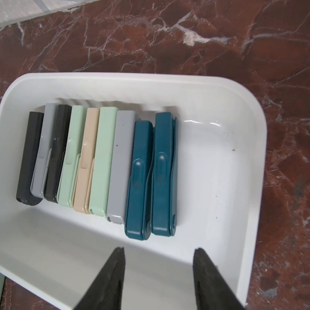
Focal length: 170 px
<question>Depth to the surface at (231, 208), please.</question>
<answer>The camera is 0.203 metres from the surface at (231, 208).</answer>
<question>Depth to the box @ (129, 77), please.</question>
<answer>The camera is 0.198 metres from the box @ (129, 77).</answer>
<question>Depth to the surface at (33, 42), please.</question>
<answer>The camera is 0.372 metres from the surface at (33, 42).</answer>
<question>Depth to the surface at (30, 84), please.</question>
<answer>The camera is 0.260 metres from the surface at (30, 84).</answer>
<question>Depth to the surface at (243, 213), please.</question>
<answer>The camera is 0.160 metres from the surface at (243, 213).</answer>
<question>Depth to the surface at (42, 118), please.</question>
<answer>The camera is 0.283 metres from the surface at (42, 118).</answer>
